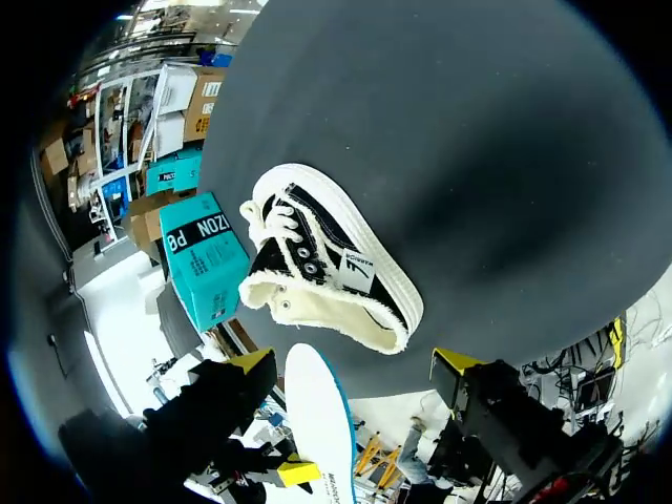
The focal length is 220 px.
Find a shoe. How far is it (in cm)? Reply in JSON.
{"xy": [327, 268], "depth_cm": 18.8}
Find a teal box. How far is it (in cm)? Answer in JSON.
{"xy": [205, 257], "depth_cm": 37.1}
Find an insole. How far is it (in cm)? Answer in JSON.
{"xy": [320, 421], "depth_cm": 17.0}
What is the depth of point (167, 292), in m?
2.033
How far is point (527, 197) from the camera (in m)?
0.129
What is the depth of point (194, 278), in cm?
34.1
